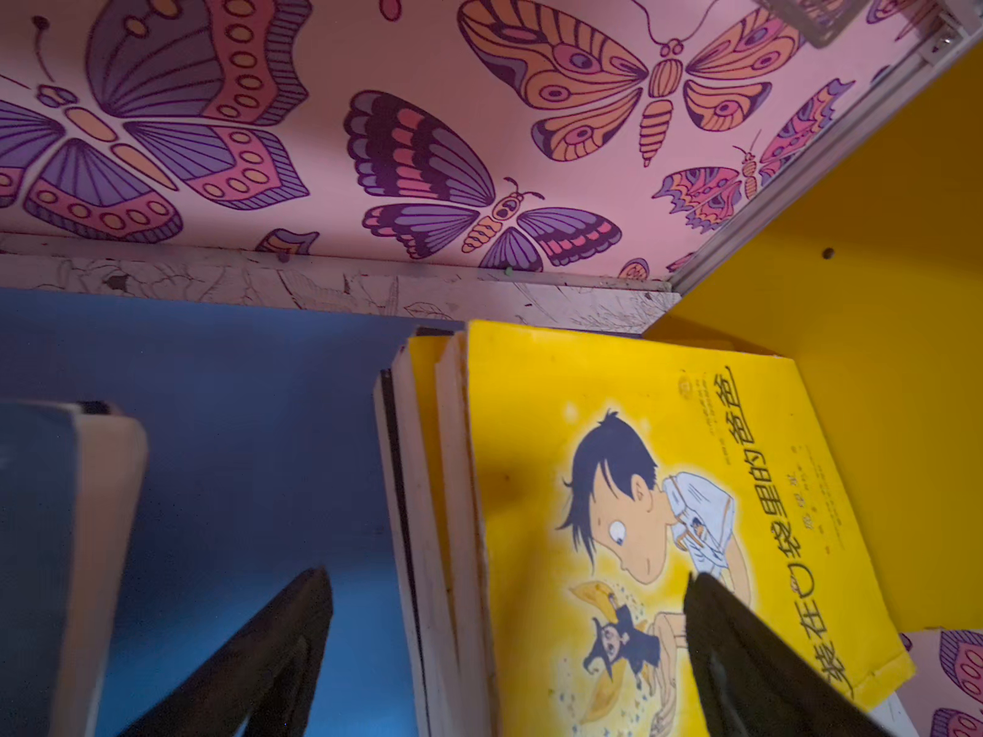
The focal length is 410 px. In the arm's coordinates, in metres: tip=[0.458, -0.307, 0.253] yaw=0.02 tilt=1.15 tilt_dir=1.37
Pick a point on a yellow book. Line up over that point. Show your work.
Yellow book: at (673, 473)
Where the gripper would land: (462, 614)
Offset right in the picture ~ 0.079 m
Offset up in the picture ~ 0.045 m
Picture right, in the arm's axes = (cos(yaw), sin(yaw)) = (cos(0.02), sin(0.02)) = (1.000, 0.020)
Picture up, in the arm's axes = (-sin(yaw), cos(yaw)) = (-0.020, 1.000)
Move = offset right * picture right + offset up * picture up = 0.079 * (1.000, 0.020) + 0.045 * (-0.020, 1.000) = (0.078, 0.047) m
New position = tip + move = (0.458, -0.307) + (0.078, 0.047) = (0.536, -0.260) m
Distance to move = sqrt(0.078**2 + 0.047**2) = 0.091 m
Already lined up (within 0.02 m)? 0.091 >= 0.02, so no
